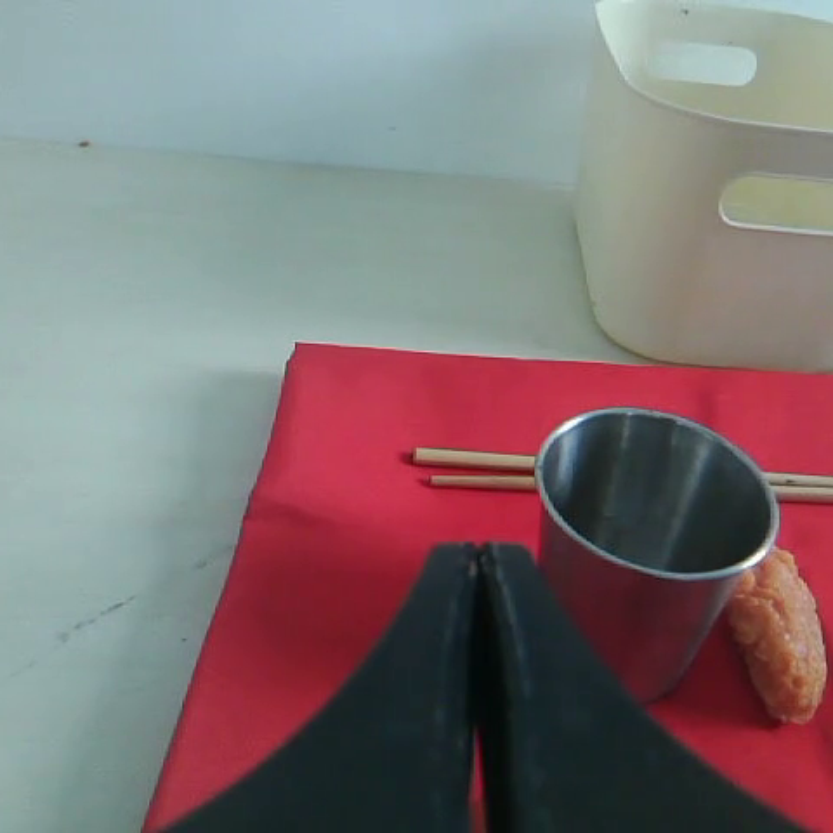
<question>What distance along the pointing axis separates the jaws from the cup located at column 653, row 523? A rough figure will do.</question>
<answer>18 cm.</answer>
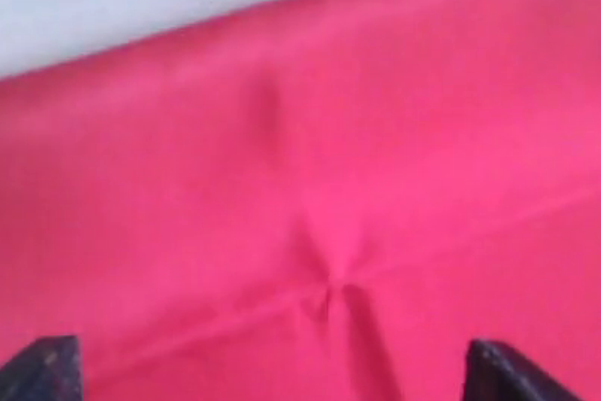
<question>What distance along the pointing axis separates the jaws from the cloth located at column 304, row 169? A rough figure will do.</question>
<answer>19 cm.</answer>
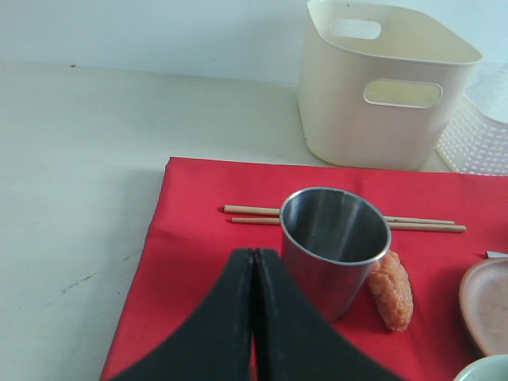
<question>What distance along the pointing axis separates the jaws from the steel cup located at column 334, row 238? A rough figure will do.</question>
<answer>18 cm.</answer>
